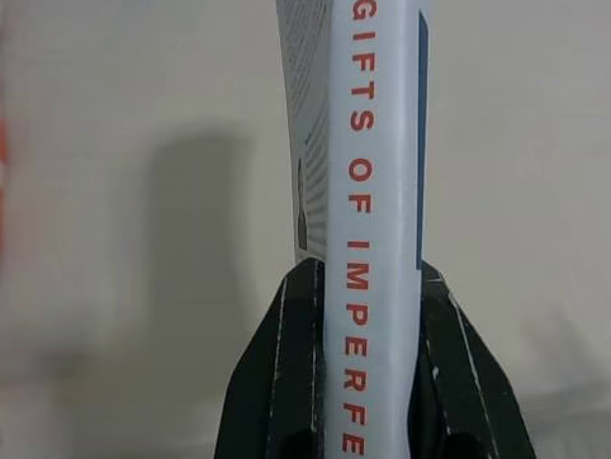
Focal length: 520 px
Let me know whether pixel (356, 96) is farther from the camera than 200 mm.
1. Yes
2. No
2
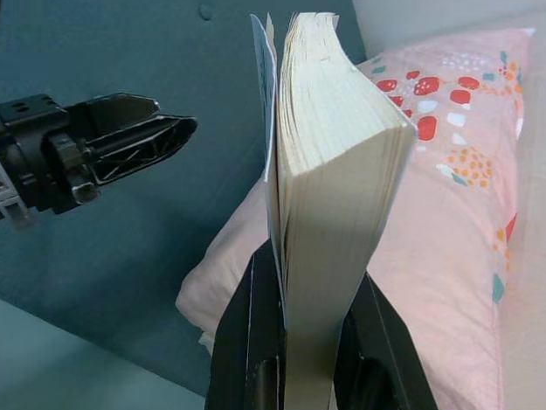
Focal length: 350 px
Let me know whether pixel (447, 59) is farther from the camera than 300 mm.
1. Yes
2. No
1
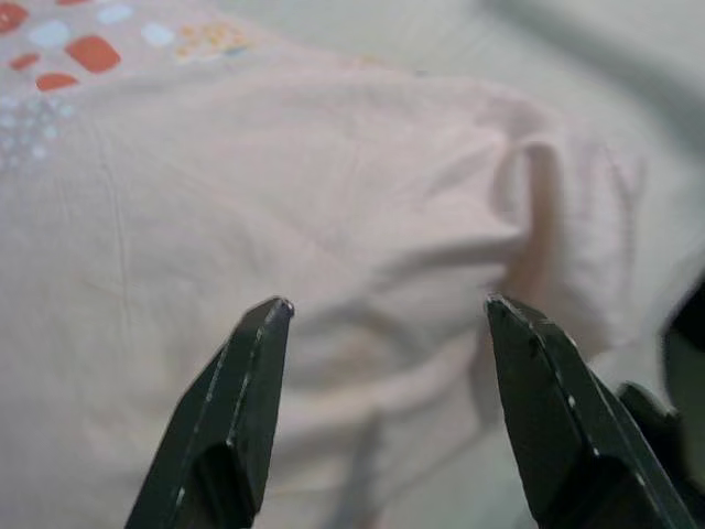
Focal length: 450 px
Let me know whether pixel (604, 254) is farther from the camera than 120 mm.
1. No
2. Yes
2
